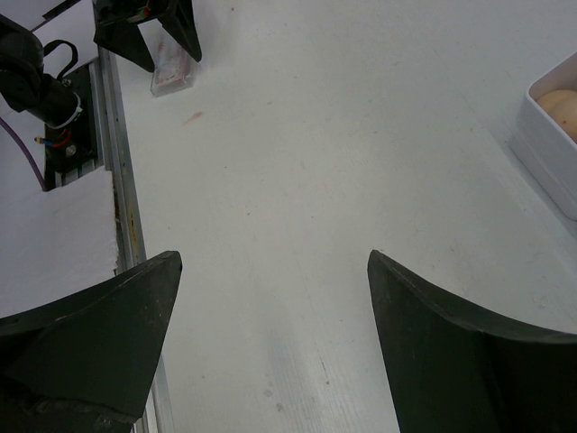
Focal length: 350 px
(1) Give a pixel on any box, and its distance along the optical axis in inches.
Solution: (541, 144), 10.5 in
